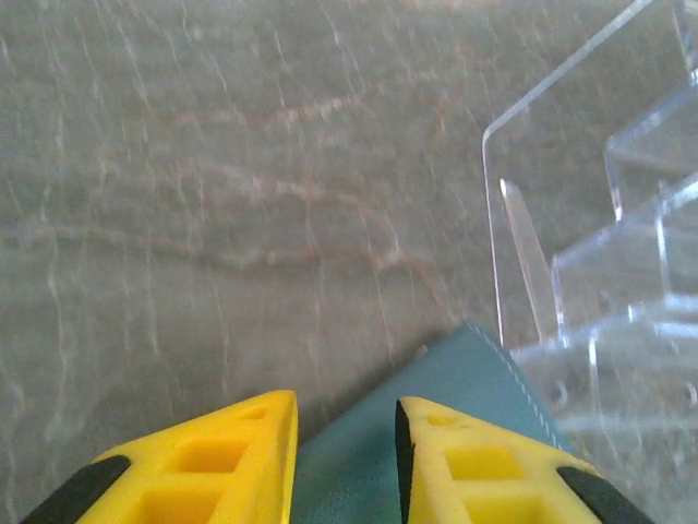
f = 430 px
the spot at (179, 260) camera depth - 10.9 centimetres.
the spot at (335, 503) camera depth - 9.3 centimetres.
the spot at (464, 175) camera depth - 14.9 centimetres.
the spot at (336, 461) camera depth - 9.7 centimetres.
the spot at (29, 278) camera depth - 9.7 centimetres.
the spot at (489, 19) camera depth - 17.7 centimetres.
